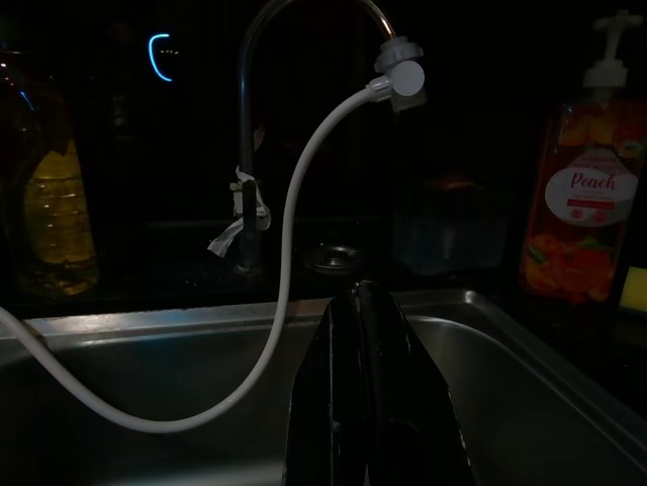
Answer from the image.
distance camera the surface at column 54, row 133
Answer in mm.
401 mm
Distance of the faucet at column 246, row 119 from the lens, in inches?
17 in
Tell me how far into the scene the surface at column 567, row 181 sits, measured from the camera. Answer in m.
0.42 m
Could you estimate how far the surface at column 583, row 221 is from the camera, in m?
0.43 m
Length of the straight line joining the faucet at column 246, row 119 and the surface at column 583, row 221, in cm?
37 cm
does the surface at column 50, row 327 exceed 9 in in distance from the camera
yep
